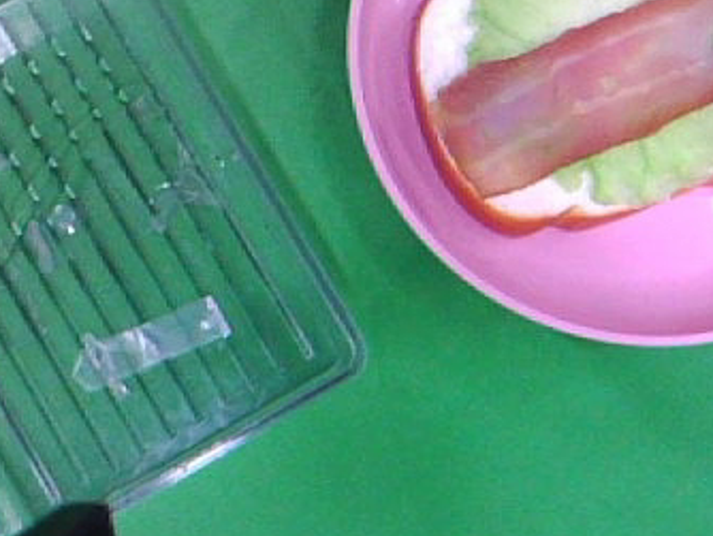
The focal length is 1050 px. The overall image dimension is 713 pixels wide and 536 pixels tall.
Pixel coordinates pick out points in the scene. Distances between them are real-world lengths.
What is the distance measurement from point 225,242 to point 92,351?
0.194 ft

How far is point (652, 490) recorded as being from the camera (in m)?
0.372

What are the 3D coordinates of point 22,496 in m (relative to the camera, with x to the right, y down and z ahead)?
(-0.114, 0.078, 0.372)

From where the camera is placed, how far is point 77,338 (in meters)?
0.378

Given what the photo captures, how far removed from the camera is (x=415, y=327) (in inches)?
14.97

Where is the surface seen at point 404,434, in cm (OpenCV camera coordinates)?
(1.7, 6.0, 37.5)

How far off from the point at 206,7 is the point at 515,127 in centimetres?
12.4

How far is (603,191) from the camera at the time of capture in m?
0.360

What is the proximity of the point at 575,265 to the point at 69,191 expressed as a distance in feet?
0.596

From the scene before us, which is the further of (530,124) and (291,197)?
(291,197)

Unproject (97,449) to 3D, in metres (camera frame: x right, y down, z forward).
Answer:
(-0.089, 0.063, 0.373)

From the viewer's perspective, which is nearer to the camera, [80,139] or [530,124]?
[530,124]

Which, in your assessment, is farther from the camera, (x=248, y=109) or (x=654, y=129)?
(x=248, y=109)

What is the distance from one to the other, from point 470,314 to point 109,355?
0.419 ft

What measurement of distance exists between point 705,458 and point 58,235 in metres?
0.245

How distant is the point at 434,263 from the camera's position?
383 millimetres

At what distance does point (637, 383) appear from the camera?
37.7cm

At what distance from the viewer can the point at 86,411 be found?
375 millimetres

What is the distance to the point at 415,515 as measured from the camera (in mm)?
372

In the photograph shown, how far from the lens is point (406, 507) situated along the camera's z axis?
0.372 metres

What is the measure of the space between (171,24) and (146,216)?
0.233 ft
